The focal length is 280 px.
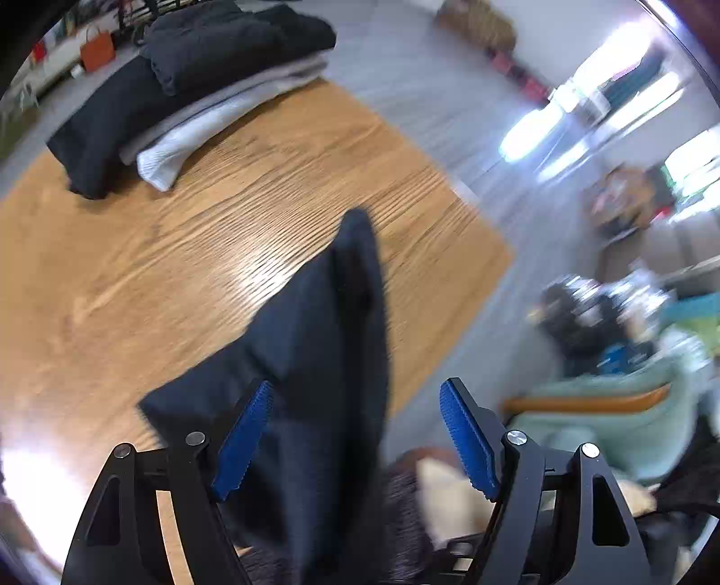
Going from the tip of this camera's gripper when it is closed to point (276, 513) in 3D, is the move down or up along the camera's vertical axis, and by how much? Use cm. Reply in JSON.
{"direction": "down", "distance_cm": 13.6}

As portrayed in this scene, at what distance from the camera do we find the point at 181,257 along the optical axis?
20.6 centimetres

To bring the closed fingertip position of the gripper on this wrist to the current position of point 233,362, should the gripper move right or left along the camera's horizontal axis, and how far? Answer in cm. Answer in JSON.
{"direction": "left", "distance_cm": 9.6}

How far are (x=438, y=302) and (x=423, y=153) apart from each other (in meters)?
0.196

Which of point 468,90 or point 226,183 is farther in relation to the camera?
point 468,90

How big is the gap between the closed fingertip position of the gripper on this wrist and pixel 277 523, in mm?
167

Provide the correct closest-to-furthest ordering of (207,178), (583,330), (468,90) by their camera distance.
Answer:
(207,178)
(583,330)
(468,90)

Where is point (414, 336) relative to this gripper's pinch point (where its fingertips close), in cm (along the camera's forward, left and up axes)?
(12.0, -5.3, 1.0)

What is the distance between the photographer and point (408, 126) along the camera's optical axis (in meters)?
0.878

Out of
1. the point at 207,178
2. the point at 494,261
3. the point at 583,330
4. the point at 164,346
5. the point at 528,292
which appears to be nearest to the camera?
the point at 164,346

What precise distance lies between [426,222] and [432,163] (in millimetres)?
96

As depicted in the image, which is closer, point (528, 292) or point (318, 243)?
point (318, 243)

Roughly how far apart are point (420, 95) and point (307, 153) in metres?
1.124

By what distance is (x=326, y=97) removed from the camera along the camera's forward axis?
0.286 metres

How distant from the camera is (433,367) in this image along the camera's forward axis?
0.819ft

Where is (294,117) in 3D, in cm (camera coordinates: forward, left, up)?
(26.6, 7.4, 22.8)

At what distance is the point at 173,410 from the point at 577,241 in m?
1.650

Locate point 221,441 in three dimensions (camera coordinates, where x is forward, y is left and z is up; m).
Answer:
(0.070, 0.041, -0.040)

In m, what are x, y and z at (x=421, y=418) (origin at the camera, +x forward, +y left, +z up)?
(0.656, -0.165, -0.279)

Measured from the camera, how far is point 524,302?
84.1 cm

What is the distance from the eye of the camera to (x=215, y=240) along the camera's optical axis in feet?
0.713

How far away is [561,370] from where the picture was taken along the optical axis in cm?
83.3

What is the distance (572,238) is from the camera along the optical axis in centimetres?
107.4

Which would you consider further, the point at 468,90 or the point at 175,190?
the point at 468,90

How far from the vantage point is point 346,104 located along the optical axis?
0.291 m

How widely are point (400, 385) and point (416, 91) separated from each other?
1.318m

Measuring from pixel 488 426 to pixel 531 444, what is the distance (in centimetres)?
1.8
